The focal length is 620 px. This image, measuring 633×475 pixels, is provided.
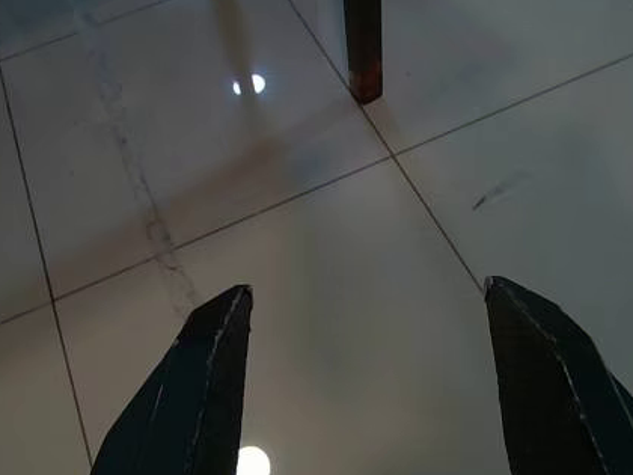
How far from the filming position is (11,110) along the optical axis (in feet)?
3.541

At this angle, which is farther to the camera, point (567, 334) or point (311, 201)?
point (311, 201)

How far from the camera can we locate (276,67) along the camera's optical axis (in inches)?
42.19

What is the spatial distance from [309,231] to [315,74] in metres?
0.307

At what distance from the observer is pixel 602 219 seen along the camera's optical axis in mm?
878

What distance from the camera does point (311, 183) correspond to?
3.127 ft

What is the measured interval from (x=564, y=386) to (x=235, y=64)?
3.512ft

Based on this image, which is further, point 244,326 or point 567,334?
point 244,326

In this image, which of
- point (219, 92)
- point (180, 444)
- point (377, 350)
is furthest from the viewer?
point (219, 92)

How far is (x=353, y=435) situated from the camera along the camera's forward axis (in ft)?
2.543

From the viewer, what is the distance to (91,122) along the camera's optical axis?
1.049 meters

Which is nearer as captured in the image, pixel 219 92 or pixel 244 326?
pixel 244 326

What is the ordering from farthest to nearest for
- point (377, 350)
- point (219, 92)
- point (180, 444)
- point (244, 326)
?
point (219, 92), point (377, 350), point (244, 326), point (180, 444)

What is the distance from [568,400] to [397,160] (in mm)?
896

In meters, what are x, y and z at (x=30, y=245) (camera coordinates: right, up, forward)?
(-0.441, -0.012, 0.945)

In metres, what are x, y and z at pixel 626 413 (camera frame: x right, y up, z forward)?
(0.038, -0.022, 0.075)

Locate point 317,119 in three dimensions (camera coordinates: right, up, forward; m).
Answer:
(0.000, 0.192, 1.009)

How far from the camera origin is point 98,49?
1134 millimetres

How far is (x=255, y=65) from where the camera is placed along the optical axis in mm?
1078

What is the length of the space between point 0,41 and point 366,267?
0.845 meters

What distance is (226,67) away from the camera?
108.2 cm

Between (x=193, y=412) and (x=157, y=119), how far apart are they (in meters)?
1.022
